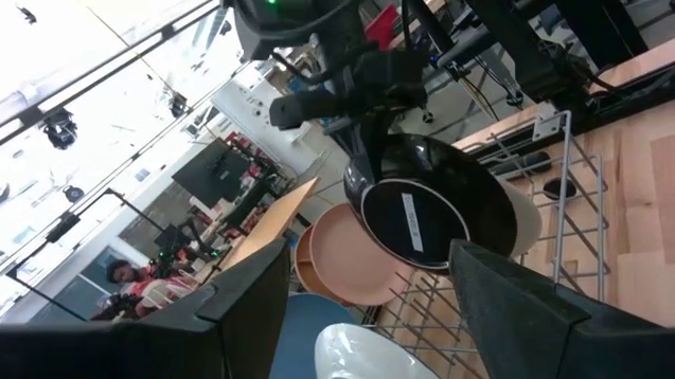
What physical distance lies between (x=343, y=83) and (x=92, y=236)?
12.300 feet

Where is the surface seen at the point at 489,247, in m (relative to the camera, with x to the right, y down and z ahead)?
(0.159, 0.060, 0.356)

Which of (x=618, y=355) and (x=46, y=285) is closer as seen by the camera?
(x=618, y=355)

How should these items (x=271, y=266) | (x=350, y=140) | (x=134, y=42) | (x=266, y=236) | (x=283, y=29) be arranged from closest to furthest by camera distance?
(x=271, y=266) < (x=283, y=29) < (x=350, y=140) < (x=266, y=236) < (x=134, y=42)

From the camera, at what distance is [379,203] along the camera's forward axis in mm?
393

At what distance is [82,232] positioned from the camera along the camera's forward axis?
10.508 feet

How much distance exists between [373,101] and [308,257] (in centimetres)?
36.2

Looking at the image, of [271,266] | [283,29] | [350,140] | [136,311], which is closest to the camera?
[271,266]

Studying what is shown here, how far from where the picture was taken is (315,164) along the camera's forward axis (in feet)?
17.777

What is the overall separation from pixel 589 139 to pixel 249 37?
0.577 m

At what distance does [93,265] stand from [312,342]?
354.8 cm

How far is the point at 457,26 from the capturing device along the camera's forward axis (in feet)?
3.734

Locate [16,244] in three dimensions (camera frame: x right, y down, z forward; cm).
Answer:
(-325.0, 55.3, 346.3)

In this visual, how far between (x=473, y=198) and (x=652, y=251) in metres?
0.242

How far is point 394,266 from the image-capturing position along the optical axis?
61.1 centimetres

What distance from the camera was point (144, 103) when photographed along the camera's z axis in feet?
14.564

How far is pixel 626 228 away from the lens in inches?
16.75

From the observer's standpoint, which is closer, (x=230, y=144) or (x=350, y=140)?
(x=350, y=140)

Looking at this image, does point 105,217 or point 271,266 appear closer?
point 271,266

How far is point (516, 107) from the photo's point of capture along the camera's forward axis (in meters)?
2.530

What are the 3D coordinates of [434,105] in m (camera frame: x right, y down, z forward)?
(1.135, -0.979, 3.988)

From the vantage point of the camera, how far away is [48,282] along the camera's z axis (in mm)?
3033

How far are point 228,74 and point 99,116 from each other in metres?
1.819
